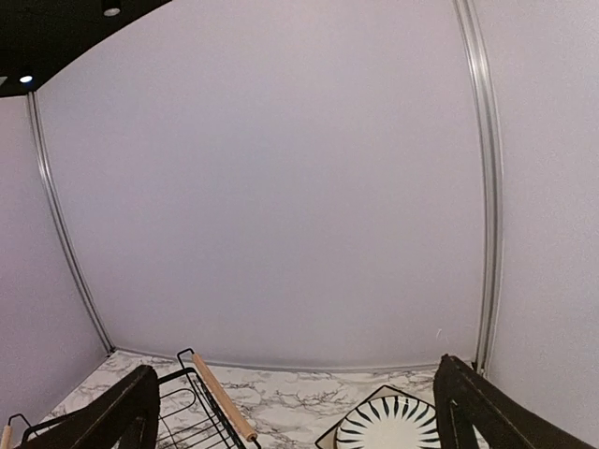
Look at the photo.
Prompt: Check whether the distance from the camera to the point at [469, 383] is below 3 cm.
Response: no

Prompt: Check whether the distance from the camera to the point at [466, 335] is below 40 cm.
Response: no

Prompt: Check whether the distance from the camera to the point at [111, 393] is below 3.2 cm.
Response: no

